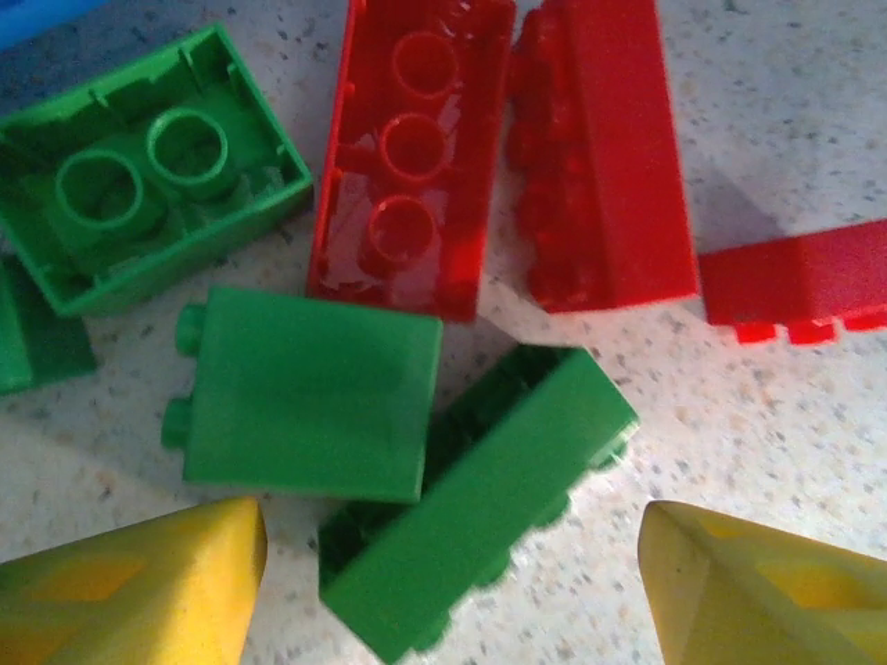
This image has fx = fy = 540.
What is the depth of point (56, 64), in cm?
10.7
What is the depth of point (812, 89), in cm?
14.9
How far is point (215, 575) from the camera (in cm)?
7.6
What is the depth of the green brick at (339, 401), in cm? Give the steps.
Physical size ≈ 3.8 cm
Edges: (196, 382), (429, 414)
Apparent size = √((429 − 196)² + (414 − 382)²) = 235 px
Distance = focal length × physical size / apparent size = 540 × 3.8 / 235 = 8.7 cm
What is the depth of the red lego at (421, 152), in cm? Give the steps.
Physical size ≈ 3.1 cm
Edges: (330, 140), (495, 162)
Apparent size = √((495 − 330)² + (162 − 140)²) = 166 px
Distance = focal length × physical size / apparent size = 540 × 3.1 / 166 = 10.1 cm
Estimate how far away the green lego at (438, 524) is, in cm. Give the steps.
Physical size ≈ 6.2 cm
Edges: (342, 621), (596, 367)
Apparent size = √((596 − 342)² + (621 − 367)²) = 359 px
Distance = focal length × physical size / apparent size = 540 × 6.2 / 359 = 9.3 cm
